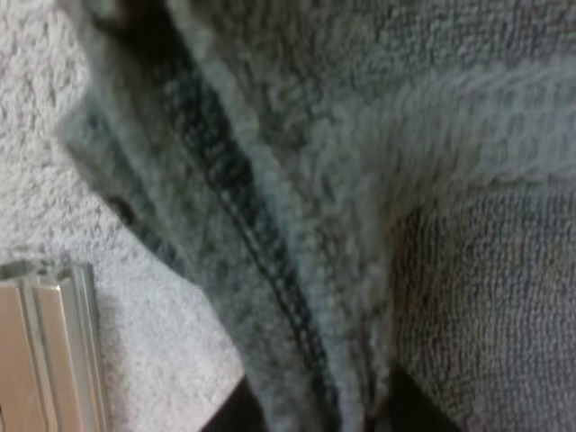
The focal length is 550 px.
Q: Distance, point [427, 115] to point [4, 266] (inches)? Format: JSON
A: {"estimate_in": 5.0}
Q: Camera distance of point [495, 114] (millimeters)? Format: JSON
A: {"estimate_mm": 112}
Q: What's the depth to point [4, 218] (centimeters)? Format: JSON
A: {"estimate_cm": 15.6}
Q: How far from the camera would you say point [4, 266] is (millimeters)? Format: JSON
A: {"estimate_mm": 162}
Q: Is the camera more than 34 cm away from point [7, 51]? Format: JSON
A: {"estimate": false}
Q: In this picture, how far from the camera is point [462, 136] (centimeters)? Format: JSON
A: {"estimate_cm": 11.3}
